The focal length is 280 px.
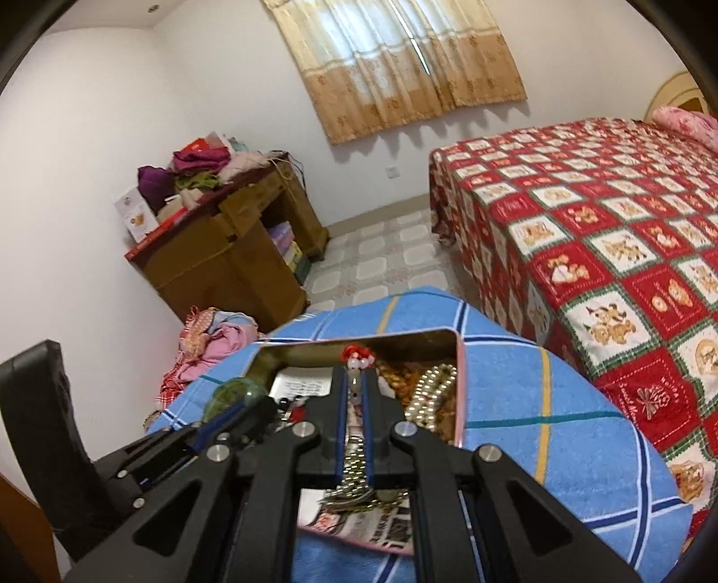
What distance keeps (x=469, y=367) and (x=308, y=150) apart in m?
2.004

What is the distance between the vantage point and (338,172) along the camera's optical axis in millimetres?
1873

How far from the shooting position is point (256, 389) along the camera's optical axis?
0.577 feet

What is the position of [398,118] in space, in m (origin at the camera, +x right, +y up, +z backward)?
(0.319, 1.261, -1.512)

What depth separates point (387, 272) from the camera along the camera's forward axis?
4.953 ft

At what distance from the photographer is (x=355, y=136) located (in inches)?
64.38

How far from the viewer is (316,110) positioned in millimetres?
1550

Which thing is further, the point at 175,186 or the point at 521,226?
the point at 175,186

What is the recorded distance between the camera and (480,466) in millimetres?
59

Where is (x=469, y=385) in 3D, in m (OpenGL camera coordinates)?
(0.092, -0.062, -0.193)

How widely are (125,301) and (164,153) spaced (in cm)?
102.8

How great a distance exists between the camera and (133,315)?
3.323ft

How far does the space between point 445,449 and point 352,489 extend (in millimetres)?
128

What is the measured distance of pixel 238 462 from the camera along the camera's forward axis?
0.215ft

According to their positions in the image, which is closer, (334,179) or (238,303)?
(238,303)

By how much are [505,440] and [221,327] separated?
117.3cm

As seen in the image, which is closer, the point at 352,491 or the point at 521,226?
the point at 352,491

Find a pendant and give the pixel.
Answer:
(356,359)
